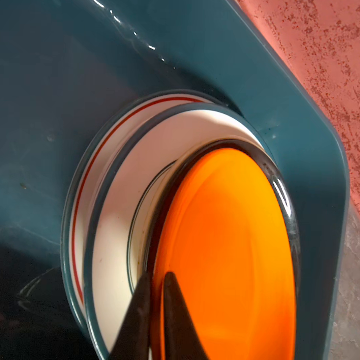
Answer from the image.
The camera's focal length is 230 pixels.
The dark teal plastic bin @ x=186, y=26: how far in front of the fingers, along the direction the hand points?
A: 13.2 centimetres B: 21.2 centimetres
A
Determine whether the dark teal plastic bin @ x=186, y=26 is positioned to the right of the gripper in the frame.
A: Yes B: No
A
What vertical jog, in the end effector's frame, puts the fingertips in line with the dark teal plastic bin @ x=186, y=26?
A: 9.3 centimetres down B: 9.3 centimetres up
B
